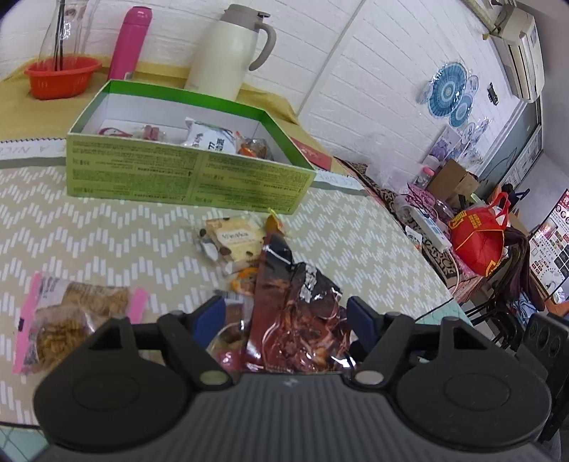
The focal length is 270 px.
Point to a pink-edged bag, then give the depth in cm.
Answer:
(74, 320), 10.2 cm

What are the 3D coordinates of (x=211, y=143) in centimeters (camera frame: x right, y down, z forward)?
(-9.7, -10.9, 29.0)

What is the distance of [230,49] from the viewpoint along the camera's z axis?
0.452 metres

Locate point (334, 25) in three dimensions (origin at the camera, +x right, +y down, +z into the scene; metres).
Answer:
(0.121, -0.618, 0.590)

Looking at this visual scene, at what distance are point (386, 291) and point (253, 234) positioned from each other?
18.5cm

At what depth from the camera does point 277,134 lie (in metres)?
0.393

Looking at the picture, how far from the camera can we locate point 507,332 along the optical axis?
111.1 cm

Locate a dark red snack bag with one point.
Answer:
(295, 320)

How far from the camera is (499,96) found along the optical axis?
1.164 m

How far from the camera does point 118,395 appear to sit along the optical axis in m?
0.044

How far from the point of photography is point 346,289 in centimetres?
28.9

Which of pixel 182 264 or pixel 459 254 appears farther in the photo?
pixel 459 254

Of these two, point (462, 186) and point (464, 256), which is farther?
point (462, 186)

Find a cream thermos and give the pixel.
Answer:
(223,49)

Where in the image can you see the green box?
(184, 174)

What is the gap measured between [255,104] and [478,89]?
127.7cm

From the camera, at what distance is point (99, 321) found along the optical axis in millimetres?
114

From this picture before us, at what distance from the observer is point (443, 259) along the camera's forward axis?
739mm

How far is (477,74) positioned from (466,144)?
52.4 centimetres

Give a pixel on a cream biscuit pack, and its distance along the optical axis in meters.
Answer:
[232, 238], 0.246 meters

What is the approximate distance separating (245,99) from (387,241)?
1.733 feet
